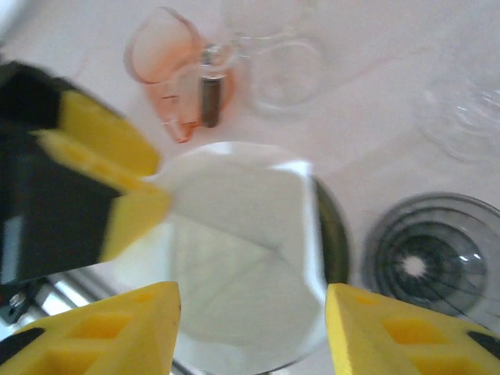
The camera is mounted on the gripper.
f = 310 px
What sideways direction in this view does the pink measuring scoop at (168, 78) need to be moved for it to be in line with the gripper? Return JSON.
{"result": "right"}
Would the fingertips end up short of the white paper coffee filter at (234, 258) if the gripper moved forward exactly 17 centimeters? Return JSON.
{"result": false}
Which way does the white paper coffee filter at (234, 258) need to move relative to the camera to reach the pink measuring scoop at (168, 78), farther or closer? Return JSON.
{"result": "farther"}
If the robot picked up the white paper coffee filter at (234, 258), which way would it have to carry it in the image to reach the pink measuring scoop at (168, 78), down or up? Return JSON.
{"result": "up"}
